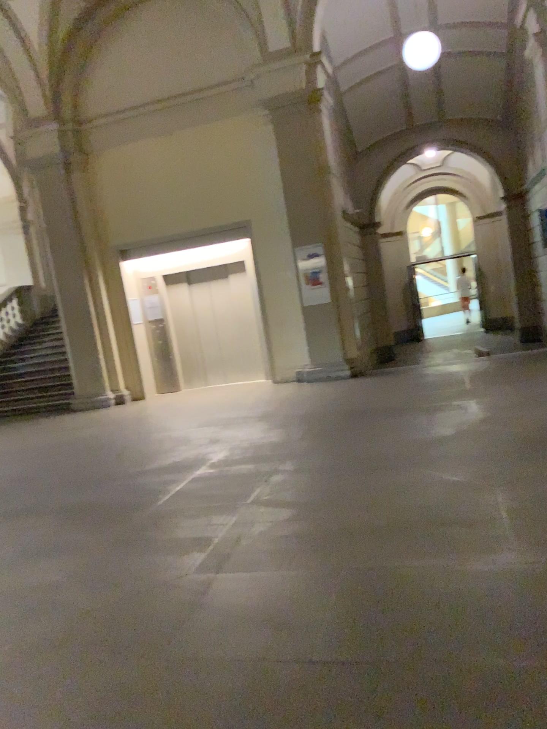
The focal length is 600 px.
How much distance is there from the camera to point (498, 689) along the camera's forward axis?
1910 mm

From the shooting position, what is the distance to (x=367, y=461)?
181 inches

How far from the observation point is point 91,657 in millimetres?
2447

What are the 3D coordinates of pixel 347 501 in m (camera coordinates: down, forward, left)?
(0.88, 3.81, -0.46)

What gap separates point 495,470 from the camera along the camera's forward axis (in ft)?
12.8

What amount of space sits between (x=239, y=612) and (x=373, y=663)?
2.30 feet

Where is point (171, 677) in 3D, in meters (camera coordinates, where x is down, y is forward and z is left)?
(1.17, 2.23, 0.38)

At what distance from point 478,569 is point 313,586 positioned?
2.42 feet

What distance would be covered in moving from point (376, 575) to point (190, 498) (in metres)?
1.94

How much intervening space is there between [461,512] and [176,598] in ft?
5.23

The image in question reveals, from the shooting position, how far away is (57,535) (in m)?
3.98

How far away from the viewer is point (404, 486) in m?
3.90

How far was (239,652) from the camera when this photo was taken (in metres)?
2.32

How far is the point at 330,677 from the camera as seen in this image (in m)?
2.09

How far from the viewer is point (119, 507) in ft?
14.4

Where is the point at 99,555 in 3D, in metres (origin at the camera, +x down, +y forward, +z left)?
(1.13, 3.53, 1.02)
